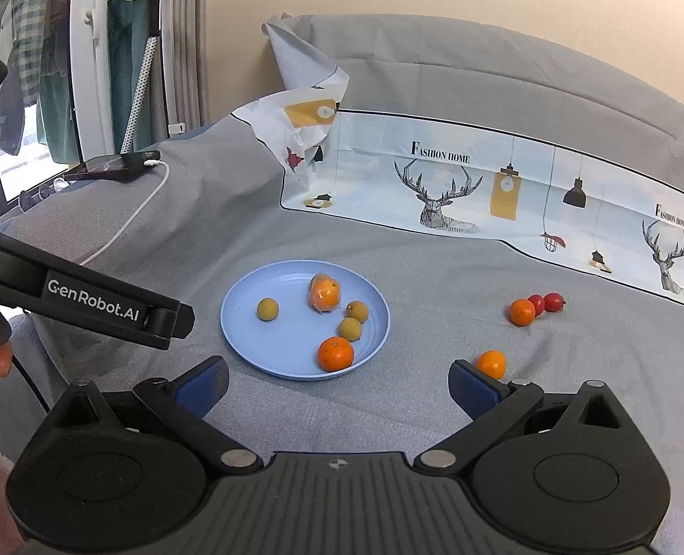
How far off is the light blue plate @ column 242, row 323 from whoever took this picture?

38.4 cm.

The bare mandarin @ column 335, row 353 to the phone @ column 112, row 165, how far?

36.7 cm.

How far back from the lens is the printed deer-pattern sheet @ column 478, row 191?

66.3 cm.

